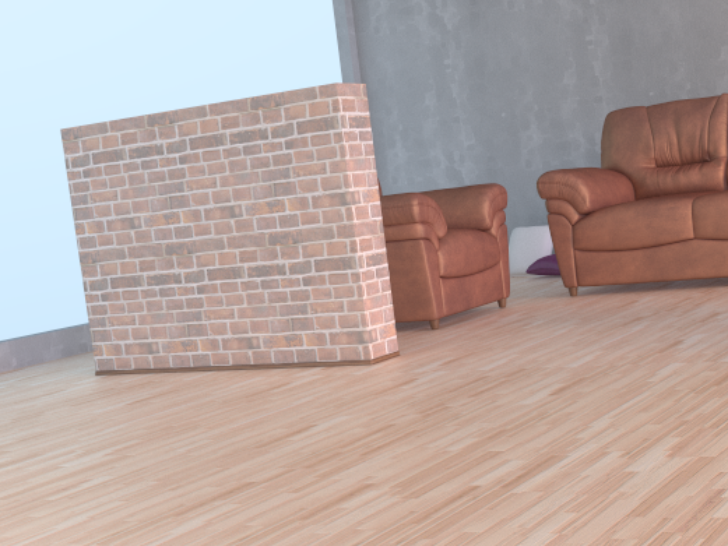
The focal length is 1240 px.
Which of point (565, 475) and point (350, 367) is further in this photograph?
point (350, 367)

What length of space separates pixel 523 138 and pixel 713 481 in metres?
6.02

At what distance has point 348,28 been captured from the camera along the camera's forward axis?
346 inches

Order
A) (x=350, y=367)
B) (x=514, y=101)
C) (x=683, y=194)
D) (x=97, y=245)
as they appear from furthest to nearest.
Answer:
(x=514, y=101) → (x=683, y=194) → (x=97, y=245) → (x=350, y=367)

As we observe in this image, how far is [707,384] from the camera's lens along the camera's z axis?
3.38 m

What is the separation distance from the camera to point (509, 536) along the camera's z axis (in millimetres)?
2183

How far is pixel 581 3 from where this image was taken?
7.90 metres

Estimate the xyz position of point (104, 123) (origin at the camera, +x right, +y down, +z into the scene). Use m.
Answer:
(-1.06, -0.61, 5.26)

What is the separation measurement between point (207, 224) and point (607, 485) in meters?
2.88

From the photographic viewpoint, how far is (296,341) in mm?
4861

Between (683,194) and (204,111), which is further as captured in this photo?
(683,194)

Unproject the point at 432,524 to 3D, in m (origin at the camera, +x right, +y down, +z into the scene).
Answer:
(0.13, 0.48, 2.34)

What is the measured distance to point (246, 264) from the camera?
4948mm

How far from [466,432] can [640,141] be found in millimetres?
3922

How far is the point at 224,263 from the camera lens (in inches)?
197

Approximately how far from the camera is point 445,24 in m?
8.45

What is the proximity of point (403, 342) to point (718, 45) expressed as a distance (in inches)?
134

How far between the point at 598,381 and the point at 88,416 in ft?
5.74

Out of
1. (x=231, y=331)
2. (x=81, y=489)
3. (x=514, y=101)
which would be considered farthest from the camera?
(x=514, y=101)

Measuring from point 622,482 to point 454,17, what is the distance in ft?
20.8

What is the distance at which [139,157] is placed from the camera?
518 cm

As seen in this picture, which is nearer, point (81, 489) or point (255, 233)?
point (81, 489)

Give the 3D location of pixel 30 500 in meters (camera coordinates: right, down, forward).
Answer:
(-0.80, 0.55, 3.05)
